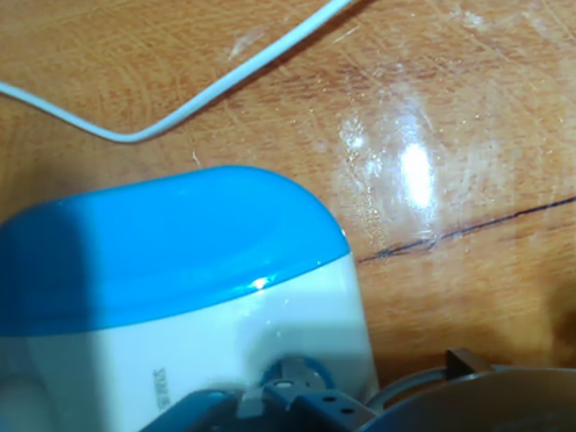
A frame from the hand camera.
Operator: Camera-to-point (360, 363) range?
Robot: 22.1 cm
Operator: Compute the depth of point (402, 347) in camera coordinates.
Robot: 24.1 cm
Operator: If you stretched a string from point (360, 363) straight to point (228, 188), how long would it be?
Robot: 8.0 cm
Operator: distance from camera to point (526, 116)?
Robot: 24.2 cm
Operator: Distance, point (526, 116) to point (280, 121)?
Robot: 9.6 cm
